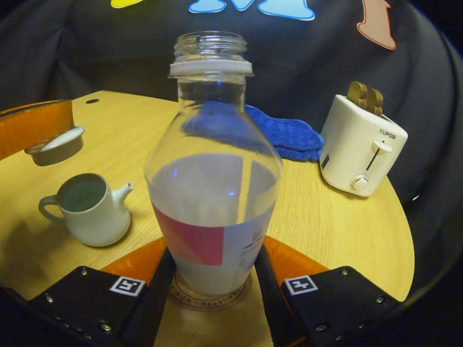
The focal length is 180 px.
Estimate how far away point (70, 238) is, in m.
0.16
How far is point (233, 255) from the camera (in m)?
0.08
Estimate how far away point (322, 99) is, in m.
0.38
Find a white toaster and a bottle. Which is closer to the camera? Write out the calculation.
White toaster: at (364, 137), depth ≈ 19.8 cm
Bottle: at (214, 162), depth ≈ 6.7 cm
Depths: 6.7 < 19.8
Closer: bottle
